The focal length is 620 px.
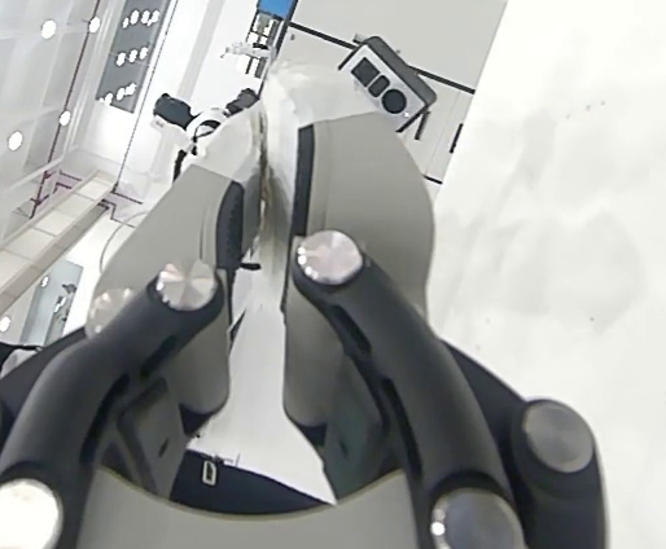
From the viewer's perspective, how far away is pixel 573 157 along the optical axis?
1.398 feet

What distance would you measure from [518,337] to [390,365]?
0.39 m

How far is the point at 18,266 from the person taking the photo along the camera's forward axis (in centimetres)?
610.1

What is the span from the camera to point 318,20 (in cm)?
230.1

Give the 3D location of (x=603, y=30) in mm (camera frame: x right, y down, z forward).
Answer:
(187, -164, 424)

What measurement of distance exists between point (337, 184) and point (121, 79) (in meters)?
6.58

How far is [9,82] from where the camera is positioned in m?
5.43

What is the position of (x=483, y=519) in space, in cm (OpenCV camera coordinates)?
(1.5, 2.4, 7.2)

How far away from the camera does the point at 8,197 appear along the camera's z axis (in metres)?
5.96

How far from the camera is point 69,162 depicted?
6236mm

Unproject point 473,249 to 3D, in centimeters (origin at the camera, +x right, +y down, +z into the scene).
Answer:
(11.8, -2.3, 55.2)

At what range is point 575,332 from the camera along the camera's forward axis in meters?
0.39

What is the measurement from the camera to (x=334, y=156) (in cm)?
10.7

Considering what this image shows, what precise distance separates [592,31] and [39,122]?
660.1 centimetres

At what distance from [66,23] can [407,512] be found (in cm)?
667.8

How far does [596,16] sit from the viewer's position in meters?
0.44
